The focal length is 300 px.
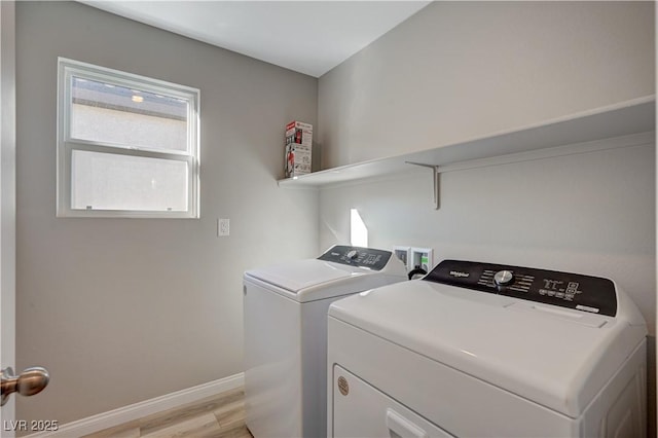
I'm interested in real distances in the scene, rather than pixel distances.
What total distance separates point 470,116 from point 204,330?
2082 millimetres

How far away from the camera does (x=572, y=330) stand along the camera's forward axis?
2.38ft

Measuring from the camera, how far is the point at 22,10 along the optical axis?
152 cm

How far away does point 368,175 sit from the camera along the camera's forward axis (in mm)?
1948

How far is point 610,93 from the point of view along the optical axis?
1082 mm

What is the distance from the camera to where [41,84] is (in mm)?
1580

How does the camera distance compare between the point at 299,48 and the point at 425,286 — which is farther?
the point at 299,48

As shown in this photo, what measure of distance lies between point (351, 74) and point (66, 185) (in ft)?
6.29

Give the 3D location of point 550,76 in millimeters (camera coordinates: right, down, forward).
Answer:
(900, -578, 1231)

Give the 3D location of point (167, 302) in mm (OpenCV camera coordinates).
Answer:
(-1035, 536, 1938)

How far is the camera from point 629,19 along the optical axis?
1045 millimetres

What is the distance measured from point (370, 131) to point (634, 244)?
4.79 ft

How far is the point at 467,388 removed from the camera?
657mm

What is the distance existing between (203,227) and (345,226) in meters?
1.01

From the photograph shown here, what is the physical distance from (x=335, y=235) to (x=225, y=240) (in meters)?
0.82

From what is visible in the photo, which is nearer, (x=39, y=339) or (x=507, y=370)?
(x=507, y=370)

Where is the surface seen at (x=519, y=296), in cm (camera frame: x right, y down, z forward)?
(64, 26, 102)

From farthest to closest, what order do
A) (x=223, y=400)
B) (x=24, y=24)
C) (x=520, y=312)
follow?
(x=223, y=400)
(x=24, y=24)
(x=520, y=312)

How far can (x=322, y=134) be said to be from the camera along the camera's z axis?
2547 mm

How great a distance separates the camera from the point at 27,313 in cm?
155

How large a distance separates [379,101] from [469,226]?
1.02 m

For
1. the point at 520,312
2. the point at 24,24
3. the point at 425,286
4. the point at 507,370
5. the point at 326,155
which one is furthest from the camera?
the point at 326,155
